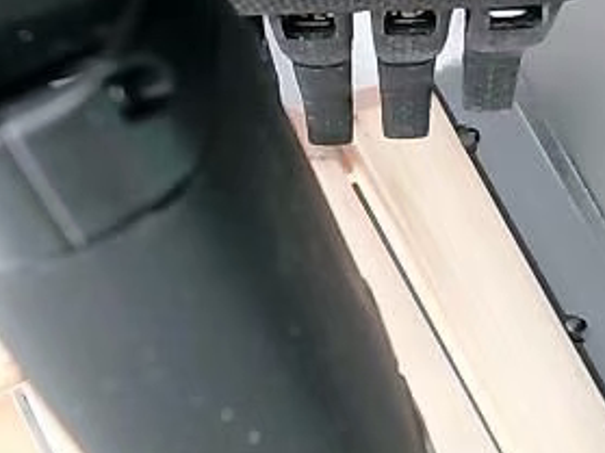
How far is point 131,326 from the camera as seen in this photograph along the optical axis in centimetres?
6.4

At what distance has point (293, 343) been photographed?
0.233 ft

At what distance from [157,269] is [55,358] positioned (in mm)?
14

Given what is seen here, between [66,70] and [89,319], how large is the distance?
0.076 ft

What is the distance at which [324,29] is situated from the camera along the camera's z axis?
5.07 inches

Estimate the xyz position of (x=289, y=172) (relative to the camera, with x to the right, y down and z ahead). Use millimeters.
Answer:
(-1, -6, 70)

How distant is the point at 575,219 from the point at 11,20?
11.53 inches

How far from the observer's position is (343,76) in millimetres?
151

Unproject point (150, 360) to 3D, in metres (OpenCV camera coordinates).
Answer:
(-0.015, 0.013, 0.066)

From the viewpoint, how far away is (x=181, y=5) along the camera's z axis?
2.29 inches

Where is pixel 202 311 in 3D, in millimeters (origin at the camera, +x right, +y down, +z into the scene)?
(-10, 8, 65)

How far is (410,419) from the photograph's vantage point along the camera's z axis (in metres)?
0.09

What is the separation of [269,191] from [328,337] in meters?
0.02

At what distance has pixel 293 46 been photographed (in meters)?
0.13

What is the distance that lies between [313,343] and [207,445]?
16 mm

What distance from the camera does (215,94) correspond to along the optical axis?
0.199 feet

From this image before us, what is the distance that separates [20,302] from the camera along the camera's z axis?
0.06m
